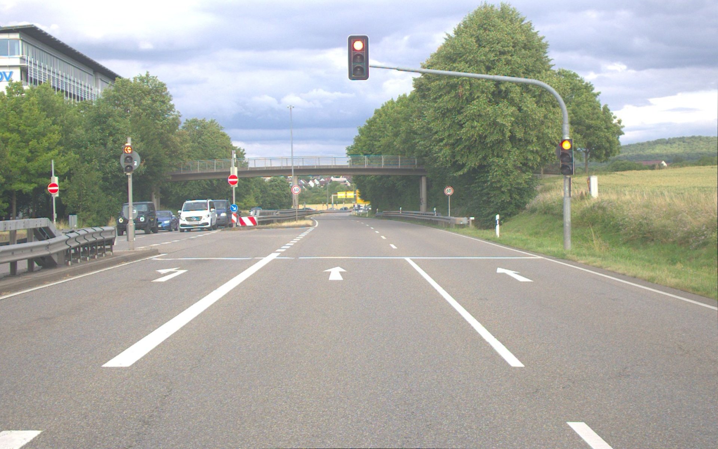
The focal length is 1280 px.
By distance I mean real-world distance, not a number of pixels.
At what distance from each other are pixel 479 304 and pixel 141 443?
11252 mm

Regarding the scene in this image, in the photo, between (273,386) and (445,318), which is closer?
(273,386)

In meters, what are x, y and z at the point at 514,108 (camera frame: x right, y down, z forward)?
(9.25, -6.48, 75.21)

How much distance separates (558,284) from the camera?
2335 cm

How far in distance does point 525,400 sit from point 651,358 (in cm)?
317

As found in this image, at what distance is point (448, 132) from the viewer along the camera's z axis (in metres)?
76.7

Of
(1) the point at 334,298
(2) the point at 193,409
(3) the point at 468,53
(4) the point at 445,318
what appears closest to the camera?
(2) the point at 193,409

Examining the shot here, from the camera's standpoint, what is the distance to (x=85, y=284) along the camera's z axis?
23.5m

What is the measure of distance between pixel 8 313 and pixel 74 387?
24.0 feet

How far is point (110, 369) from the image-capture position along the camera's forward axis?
11458 millimetres

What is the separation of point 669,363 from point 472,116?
63857mm

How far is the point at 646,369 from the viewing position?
11.7 m

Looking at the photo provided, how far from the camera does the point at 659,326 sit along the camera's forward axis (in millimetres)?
15600

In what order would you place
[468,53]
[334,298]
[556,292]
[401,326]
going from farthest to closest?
[468,53]
[556,292]
[334,298]
[401,326]

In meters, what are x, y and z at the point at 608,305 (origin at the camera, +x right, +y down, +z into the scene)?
(3.69, 1.24, 18.80)

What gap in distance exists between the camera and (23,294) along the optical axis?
20.4 meters

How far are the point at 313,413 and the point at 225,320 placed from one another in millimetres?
7103

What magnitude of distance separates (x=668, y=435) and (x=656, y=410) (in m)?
0.99

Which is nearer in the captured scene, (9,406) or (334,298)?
(9,406)

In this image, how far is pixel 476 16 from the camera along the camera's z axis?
3102 inches

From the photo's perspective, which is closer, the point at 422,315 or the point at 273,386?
the point at 273,386

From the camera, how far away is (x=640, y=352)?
13.0m

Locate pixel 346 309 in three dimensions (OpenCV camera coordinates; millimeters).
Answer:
(-145, 1230, 17667)
